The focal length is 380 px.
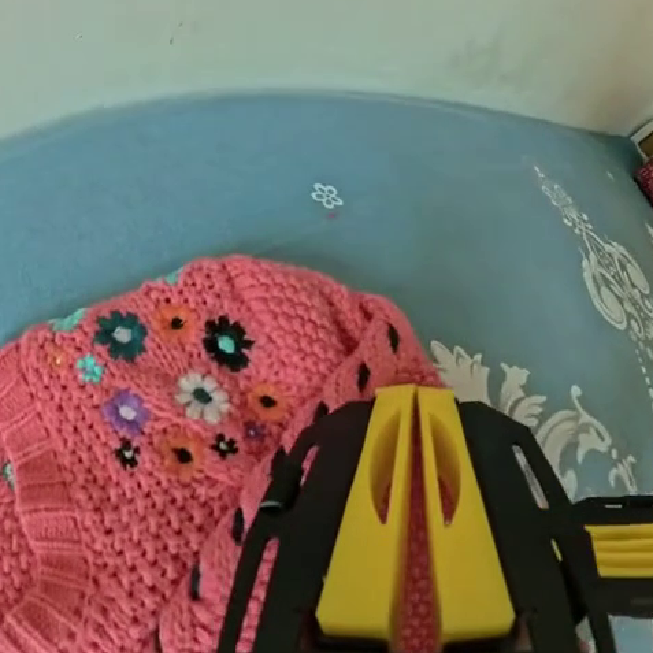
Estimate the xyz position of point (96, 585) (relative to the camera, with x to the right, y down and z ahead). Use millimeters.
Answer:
(-91, 87, 108)

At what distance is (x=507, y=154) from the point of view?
1.529ft

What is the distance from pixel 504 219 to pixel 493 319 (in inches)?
5.81

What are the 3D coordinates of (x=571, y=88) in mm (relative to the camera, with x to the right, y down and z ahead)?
(454, -516, 604)

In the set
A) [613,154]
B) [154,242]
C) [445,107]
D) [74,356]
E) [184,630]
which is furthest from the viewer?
[613,154]

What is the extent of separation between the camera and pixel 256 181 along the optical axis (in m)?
0.264

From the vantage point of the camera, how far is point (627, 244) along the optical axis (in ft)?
1.747

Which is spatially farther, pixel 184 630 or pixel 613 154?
pixel 613 154

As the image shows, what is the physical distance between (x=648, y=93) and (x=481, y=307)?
1.098 m

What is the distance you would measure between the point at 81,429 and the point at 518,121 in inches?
28.01

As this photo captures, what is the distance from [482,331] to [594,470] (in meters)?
0.163

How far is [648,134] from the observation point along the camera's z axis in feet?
3.118

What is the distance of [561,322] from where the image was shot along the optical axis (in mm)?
334

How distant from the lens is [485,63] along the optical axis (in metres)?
0.466

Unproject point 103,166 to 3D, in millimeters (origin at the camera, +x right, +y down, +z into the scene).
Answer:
(-149, -109, 228)

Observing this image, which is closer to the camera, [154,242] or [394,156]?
[154,242]

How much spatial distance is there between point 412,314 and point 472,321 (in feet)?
0.187

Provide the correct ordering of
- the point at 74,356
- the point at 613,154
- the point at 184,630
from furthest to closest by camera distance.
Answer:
the point at 613,154 → the point at 74,356 → the point at 184,630

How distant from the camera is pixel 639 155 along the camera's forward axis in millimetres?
949

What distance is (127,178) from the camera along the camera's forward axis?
0.229 meters

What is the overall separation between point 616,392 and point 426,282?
9.95 inches

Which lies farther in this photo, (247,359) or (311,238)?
(311,238)

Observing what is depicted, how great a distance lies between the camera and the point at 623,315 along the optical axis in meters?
0.405
